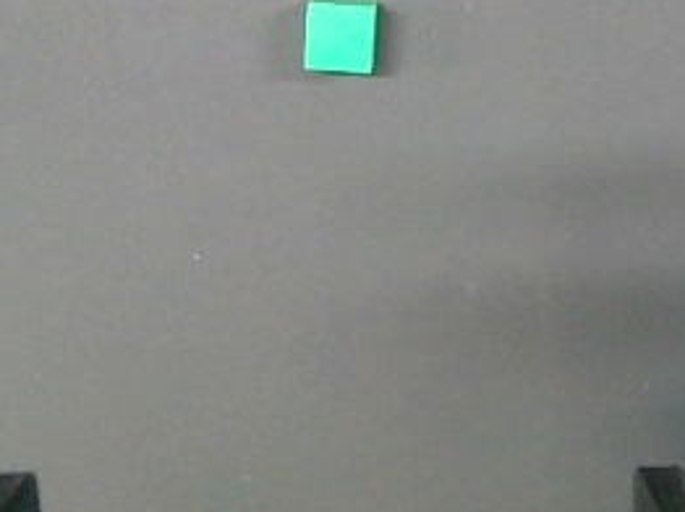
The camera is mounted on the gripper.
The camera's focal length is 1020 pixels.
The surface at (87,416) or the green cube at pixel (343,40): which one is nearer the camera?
the green cube at pixel (343,40)
